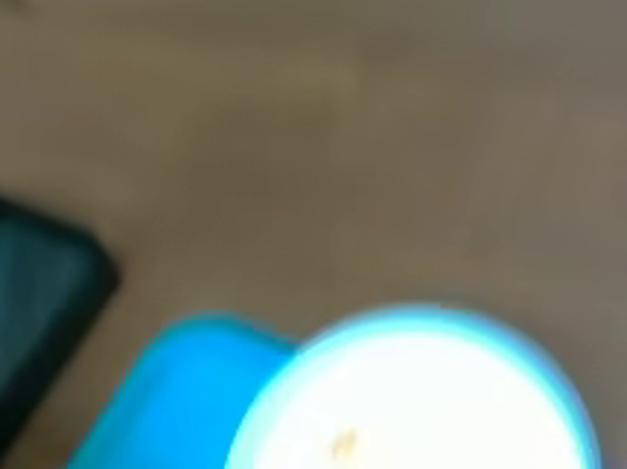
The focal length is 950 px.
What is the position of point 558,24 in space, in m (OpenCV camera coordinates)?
(0.136, -0.122, 0.613)

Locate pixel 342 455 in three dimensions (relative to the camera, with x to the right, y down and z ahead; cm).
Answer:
(1.4, 12.4, 54.9)

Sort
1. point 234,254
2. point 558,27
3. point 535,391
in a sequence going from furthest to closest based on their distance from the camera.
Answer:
point 234,254 > point 558,27 > point 535,391

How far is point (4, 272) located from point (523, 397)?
44.8 cm

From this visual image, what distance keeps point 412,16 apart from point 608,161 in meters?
0.154

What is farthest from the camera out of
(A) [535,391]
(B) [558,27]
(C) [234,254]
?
(C) [234,254]

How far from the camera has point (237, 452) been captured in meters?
0.556

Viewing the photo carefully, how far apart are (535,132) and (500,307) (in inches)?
5.20

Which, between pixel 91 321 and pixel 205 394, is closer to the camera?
pixel 205 394

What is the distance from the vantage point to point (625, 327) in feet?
1.832

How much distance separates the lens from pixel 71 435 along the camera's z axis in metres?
0.647

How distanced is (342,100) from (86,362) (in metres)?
0.278

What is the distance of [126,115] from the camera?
2.782ft

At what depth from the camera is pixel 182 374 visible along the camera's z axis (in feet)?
2.098

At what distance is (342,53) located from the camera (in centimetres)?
74.1

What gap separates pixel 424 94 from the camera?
722 mm

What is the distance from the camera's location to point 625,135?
2.090 ft

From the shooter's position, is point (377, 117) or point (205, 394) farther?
point (377, 117)

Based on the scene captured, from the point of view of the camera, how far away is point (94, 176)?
0.814m

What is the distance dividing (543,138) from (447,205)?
0.234 feet

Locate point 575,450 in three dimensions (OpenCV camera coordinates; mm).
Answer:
(121, 105, 500)

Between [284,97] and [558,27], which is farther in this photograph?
[284,97]

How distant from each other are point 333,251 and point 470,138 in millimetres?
117
